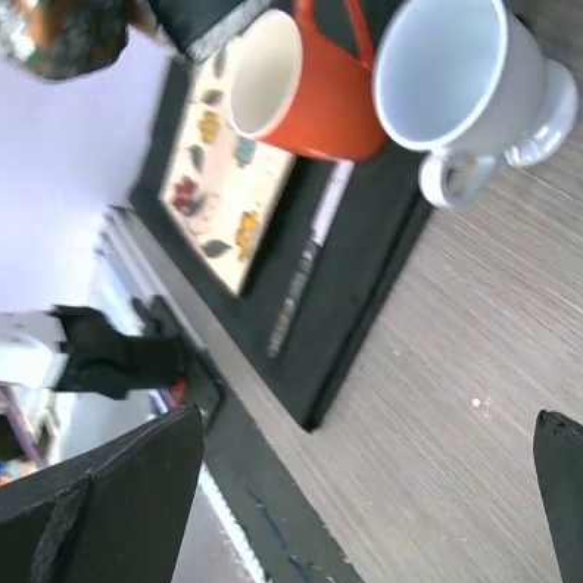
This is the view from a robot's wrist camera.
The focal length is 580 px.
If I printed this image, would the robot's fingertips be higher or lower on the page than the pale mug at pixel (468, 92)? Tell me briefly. The robot's fingertips are lower in the image.
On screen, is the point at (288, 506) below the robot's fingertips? Yes.
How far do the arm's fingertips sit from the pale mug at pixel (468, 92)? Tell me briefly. Estimated at 10.4in.
